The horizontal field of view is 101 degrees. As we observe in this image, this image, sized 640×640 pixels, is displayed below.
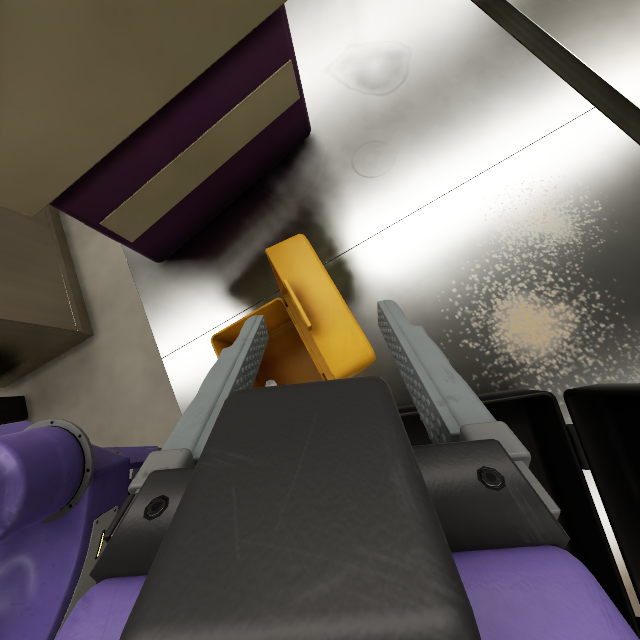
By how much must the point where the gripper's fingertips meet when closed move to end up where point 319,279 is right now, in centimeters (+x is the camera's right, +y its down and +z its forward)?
(-0.1, -3.1, 3.2)

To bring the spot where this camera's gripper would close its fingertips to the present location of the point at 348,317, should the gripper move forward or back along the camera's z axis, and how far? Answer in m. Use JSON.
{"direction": "forward", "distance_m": 0.023}

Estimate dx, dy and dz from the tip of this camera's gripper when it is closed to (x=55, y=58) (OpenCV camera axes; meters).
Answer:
(-0.186, -0.183, 0.016)

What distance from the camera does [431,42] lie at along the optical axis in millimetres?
462

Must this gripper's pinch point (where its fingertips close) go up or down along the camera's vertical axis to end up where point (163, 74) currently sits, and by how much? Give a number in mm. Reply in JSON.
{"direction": "up", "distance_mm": 222}

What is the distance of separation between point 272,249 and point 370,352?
0.361 ft

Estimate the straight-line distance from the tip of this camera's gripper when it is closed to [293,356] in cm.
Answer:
22.5

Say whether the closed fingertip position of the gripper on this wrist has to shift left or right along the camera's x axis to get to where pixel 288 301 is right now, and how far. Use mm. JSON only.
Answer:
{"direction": "left", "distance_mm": 37}

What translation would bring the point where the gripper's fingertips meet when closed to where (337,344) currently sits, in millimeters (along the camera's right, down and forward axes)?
(11, 17, 18)

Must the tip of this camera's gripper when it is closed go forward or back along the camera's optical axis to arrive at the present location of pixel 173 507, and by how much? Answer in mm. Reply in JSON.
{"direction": "back", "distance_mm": 115}

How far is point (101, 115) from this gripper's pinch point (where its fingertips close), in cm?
27.0

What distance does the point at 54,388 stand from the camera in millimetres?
1495

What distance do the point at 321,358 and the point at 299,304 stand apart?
0.11 metres

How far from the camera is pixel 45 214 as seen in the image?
1.61 m

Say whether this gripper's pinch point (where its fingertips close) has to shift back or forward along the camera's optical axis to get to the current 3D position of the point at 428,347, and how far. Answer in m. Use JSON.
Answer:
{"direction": "back", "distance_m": 0.058}

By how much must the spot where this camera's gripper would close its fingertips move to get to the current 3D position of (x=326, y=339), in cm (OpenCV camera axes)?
(0.4, 1.4, 1.9)

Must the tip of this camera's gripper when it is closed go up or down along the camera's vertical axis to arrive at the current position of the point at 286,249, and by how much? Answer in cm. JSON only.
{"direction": "up", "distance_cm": 5.6}

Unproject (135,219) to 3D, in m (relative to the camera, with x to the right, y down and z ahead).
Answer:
(-0.257, -0.140, 0.368)

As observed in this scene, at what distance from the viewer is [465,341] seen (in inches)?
13.87

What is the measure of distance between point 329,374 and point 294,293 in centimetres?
12.1
